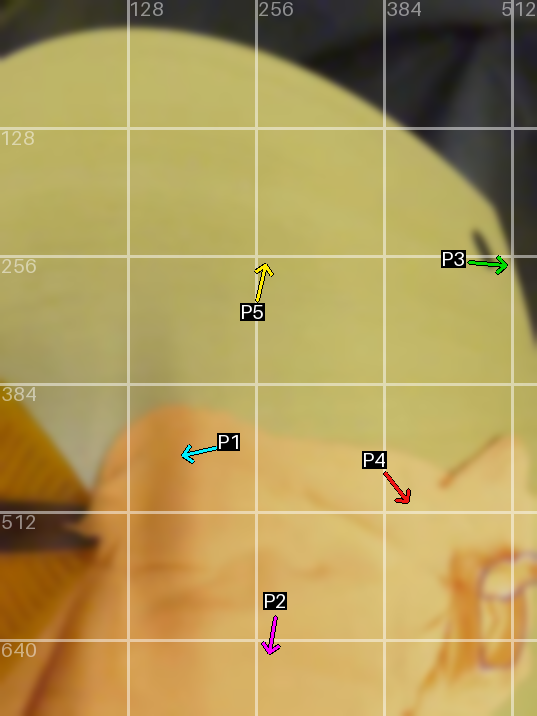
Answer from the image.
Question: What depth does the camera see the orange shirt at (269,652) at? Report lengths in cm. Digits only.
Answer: 16.4

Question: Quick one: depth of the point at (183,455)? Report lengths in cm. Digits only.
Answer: 18.0

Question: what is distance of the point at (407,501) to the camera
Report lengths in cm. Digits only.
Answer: 25.9

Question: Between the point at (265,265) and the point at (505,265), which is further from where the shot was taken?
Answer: point at (505,265)

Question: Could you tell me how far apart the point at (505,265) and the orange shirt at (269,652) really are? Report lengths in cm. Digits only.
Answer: 68.0

